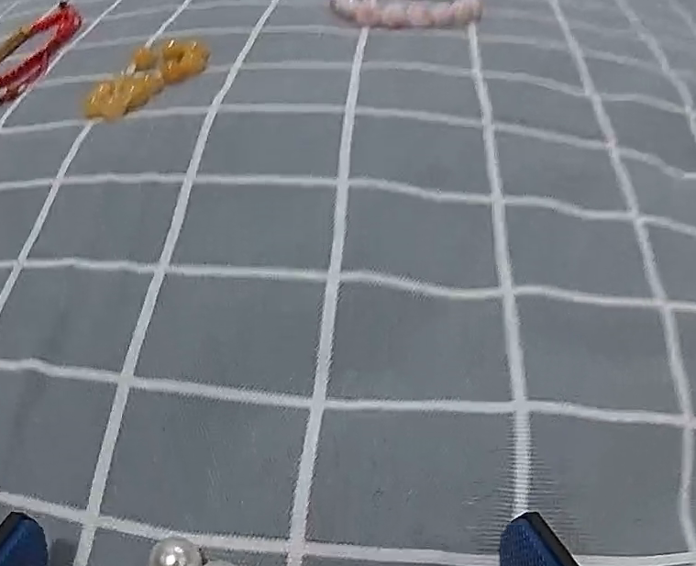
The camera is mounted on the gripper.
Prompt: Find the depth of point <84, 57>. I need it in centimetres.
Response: 24.1

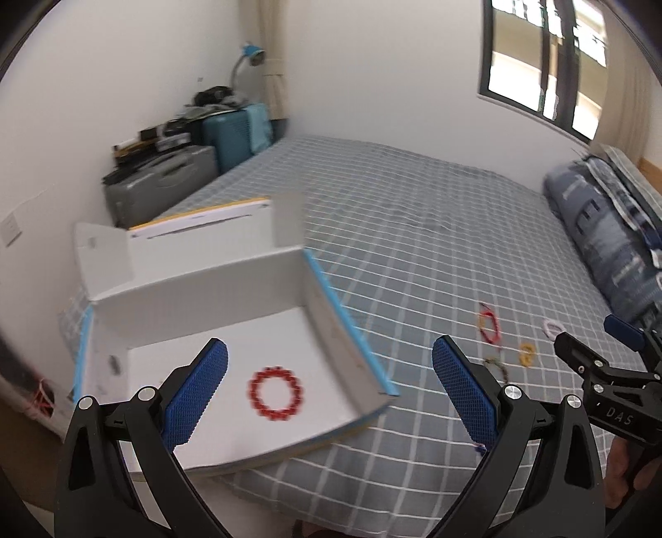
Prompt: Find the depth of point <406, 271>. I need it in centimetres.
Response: 52.6

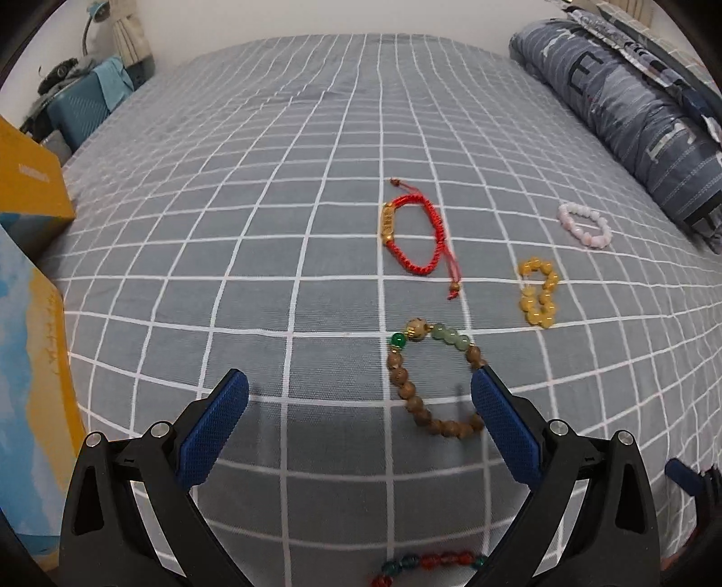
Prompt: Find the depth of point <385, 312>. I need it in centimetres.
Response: 15.4

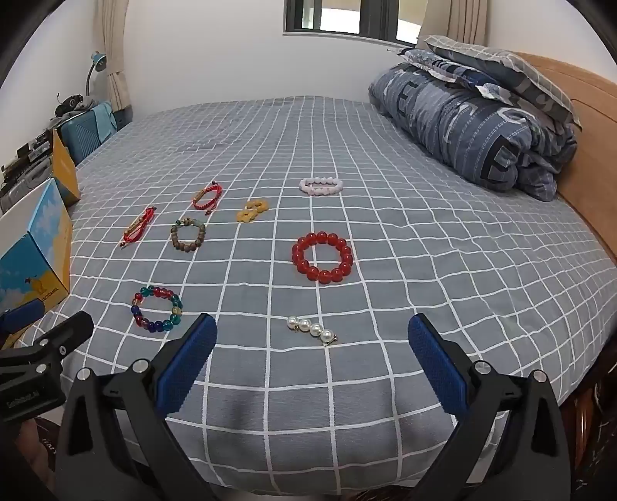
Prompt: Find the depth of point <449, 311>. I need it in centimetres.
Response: 22.2

